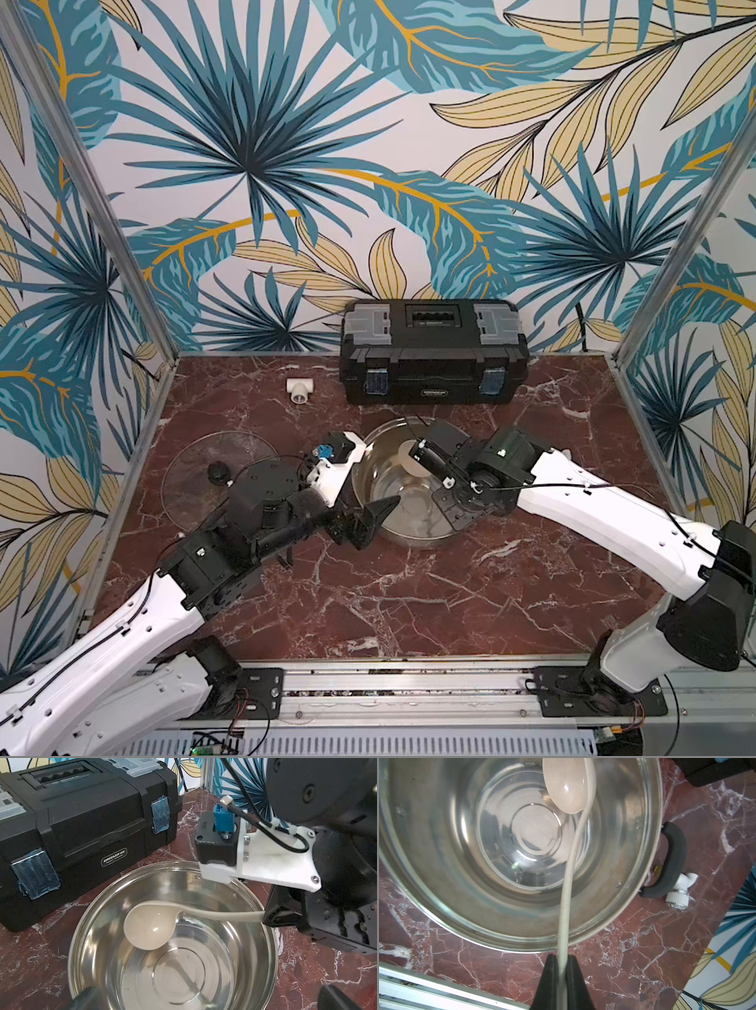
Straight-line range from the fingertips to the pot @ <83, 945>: 25 centimetres.
